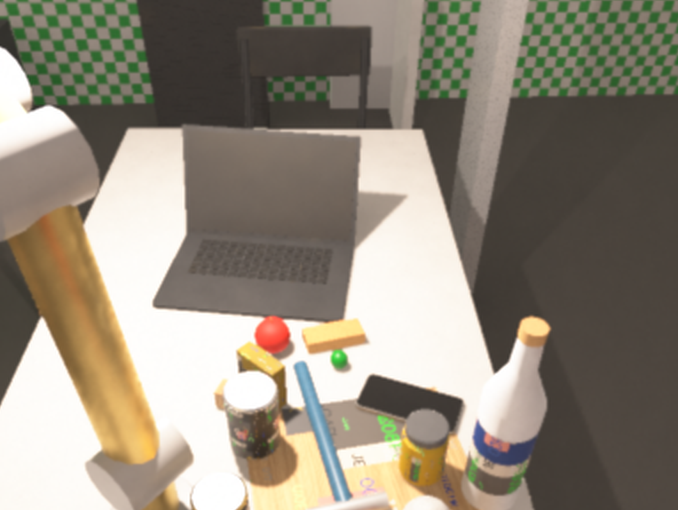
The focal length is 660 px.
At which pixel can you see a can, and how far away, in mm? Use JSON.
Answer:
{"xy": [252, 414], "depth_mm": 856}

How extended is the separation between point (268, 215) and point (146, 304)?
30.1 cm

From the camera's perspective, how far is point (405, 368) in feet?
3.510

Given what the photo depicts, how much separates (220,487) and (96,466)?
0.139 m

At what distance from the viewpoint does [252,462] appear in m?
0.913

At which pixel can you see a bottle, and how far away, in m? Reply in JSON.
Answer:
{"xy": [506, 425], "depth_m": 0.751}

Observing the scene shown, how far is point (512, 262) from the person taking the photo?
2590 mm

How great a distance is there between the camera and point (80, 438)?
945mm

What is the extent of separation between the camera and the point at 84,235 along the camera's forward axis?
610 millimetres

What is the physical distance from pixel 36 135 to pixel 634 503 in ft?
5.675

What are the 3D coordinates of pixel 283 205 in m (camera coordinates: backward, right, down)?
(-1.324, -0.111, -0.096)

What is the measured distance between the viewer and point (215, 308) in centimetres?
116.8

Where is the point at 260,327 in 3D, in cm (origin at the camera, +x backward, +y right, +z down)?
(-107.1, -12.9, 11.9)

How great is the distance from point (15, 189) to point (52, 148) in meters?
0.047

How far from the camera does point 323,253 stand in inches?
51.54

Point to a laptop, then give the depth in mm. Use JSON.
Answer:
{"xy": [265, 224], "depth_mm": 1338}

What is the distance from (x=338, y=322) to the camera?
1.122 m
